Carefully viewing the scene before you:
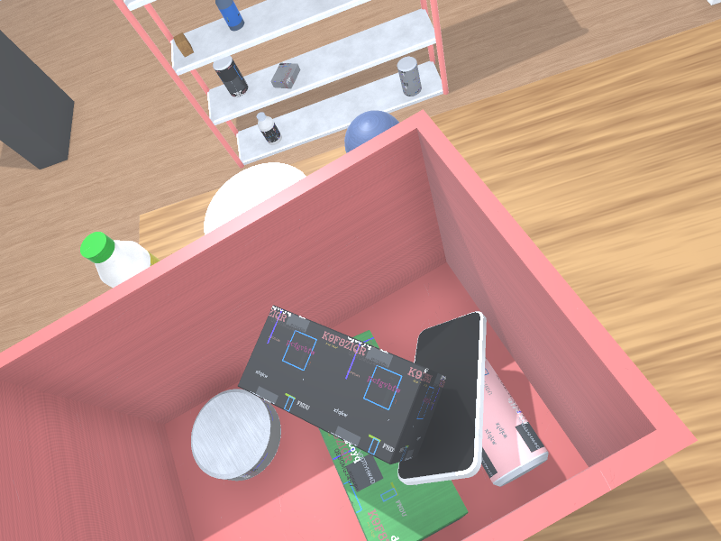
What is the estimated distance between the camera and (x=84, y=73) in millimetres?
2331

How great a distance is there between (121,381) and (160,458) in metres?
0.11

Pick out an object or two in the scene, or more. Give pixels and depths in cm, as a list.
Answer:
- phone (455, 403): 37.9 cm
- box (343, 386): 32.8 cm
- can (235, 435): 48.2 cm

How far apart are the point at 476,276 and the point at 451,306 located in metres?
0.09

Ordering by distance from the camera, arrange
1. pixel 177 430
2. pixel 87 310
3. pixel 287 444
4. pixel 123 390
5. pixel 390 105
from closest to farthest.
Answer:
pixel 87 310, pixel 123 390, pixel 287 444, pixel 177 430, pixel 390 105

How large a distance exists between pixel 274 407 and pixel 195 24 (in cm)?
226.2

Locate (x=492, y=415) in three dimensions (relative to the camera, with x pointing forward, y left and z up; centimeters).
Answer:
(41.5, -11.0, -12.0)

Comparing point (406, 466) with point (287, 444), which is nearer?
point (406, 466)

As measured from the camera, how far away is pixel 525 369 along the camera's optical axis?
1.490 feet

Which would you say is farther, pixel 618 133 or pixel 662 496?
pixel 618 133

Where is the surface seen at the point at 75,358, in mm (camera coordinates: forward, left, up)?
(386, 221, -68)

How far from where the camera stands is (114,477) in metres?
0.43

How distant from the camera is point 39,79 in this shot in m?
2.05

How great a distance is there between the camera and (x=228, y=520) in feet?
1.59

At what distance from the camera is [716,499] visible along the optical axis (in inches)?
15.70

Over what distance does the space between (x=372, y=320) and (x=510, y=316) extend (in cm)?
17.5

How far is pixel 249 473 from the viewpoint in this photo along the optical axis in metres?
0.48

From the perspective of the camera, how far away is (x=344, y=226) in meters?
0.41
